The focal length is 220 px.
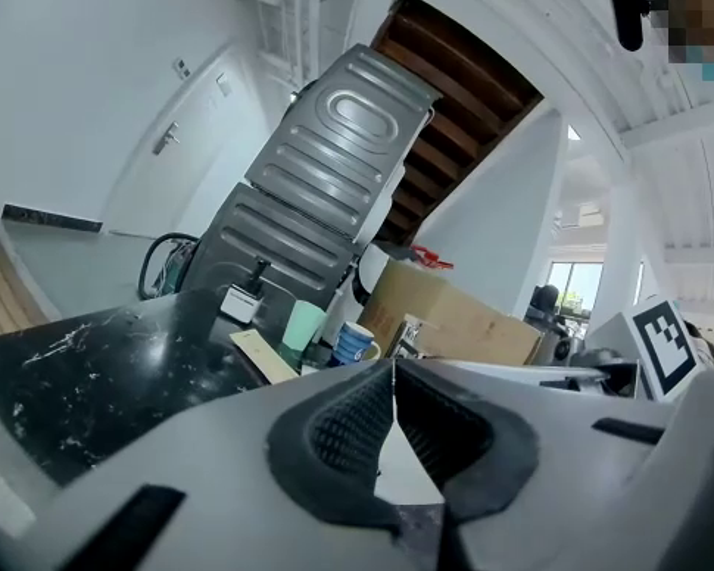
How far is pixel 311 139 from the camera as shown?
71.6cm

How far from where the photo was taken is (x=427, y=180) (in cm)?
188.7

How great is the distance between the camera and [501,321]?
63.5 centimetres

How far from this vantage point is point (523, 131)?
1.218 m

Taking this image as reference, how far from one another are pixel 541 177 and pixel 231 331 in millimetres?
1619

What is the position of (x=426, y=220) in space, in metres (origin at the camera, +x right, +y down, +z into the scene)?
(0.758, -0.721, 2.290)

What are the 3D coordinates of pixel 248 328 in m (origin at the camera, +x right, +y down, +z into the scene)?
(-0.220, 0.091, 0.441)

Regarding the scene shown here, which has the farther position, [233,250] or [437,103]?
[437,103]

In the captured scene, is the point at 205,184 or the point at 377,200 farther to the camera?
the point at 205,184

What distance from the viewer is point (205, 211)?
97.62 inches

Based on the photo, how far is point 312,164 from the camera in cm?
73.3

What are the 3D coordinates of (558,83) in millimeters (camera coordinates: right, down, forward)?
(1202, -1216, 665)

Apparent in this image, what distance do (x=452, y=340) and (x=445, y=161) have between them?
1.699 meters

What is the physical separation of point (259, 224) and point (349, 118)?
20.89 inches

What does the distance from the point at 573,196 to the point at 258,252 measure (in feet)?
10.332

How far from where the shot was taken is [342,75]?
0.683 metres

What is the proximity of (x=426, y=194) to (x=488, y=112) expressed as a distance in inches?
36.76

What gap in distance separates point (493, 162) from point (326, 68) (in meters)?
1.873

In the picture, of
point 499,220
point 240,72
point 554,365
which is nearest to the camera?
point 554,365

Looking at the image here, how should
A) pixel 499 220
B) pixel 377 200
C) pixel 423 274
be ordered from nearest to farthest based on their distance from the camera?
1. pixel 423 274
2. pixel 377 200
3. pixel 499 220

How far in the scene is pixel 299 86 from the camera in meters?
1.910

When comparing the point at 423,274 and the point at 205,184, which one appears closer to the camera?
the point at 423,274

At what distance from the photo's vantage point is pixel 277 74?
1832 mm
